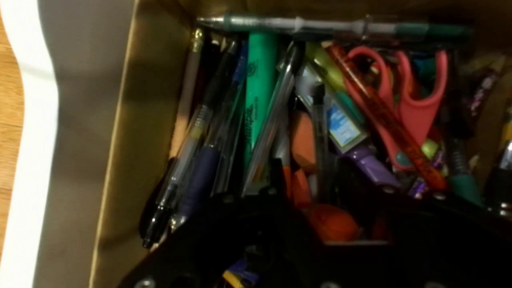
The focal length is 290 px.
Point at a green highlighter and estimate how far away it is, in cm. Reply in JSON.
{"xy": [262, 60], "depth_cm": 17.3}
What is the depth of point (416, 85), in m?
0.15
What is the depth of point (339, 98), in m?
0.17
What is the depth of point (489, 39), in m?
0.15
